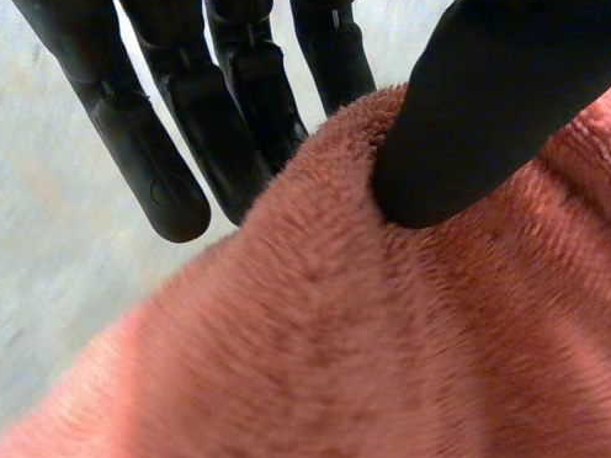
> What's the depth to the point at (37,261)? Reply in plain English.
The depth is 0.496 meters.
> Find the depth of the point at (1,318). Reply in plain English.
I'd estimate 0.479 meters.
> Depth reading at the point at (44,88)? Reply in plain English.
The depth is 0.548 meters.
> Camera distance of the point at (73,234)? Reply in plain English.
Close to 0.507 meters.
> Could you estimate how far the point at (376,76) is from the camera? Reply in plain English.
Estimated at 0.590 meters.
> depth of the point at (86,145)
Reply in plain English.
The point at (86,145) sits about 0.534 meters away.
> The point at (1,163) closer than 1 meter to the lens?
yes
